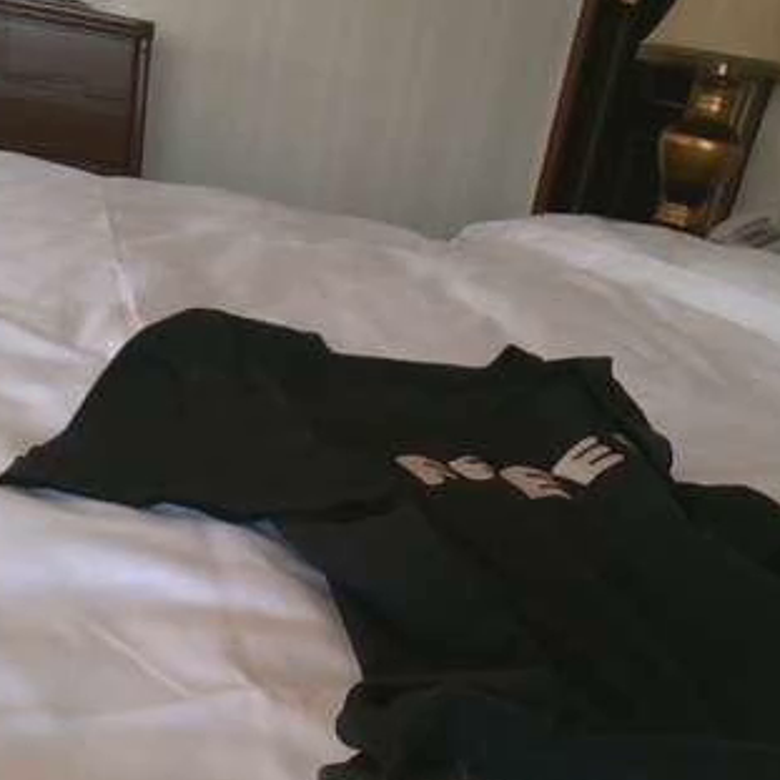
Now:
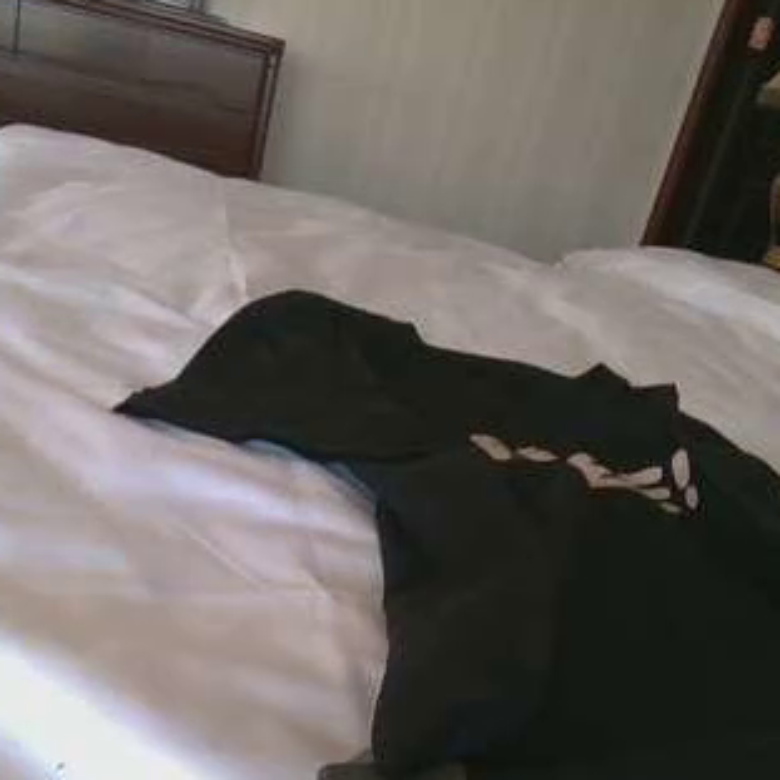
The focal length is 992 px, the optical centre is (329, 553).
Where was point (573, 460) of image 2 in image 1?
[508, 475]
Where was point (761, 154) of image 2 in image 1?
[642, 110]
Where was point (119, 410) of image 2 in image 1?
[2, 481]
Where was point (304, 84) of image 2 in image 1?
[179, 68]
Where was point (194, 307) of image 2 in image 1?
[81, 335]
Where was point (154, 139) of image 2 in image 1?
[26, 135]
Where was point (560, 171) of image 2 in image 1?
[447, 140]
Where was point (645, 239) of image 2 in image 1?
[537, 205]
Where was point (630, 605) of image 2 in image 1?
[598, 655]
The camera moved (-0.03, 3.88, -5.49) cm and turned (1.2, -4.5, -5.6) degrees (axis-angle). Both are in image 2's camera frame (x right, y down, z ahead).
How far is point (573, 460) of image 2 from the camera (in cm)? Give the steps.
Match in image 1: (508, 475)
Lens distortion: small
Corrected for the turn = (508, 475) rotated by (-1.2, 4.5, 5.6) degrees = (595, 517)
Disparity in y = 517 − 460 = 57 px
Pixels from centre = 517 − 553 = -36 px
Depth = (focal length × move down − pixels from centre × move ahead) / disparity = (992 × 3.88 − (-36) × (-5.49)) / 57 = (3848.96 − 197.64) / 57 = 3651.32 / 57 = 64.1 cm
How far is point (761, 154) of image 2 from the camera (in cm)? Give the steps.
Match in image 1: (642, 110)
Lens distortion: small
Corrected for the turn = (642, 110) rotated by (-1.2, 4.5, 5.6) degrees = (769, 159)
Disparity in x = 769 − 761 = 8 px, too small to triangulate
Depth by eye ≈ 353.7 cm
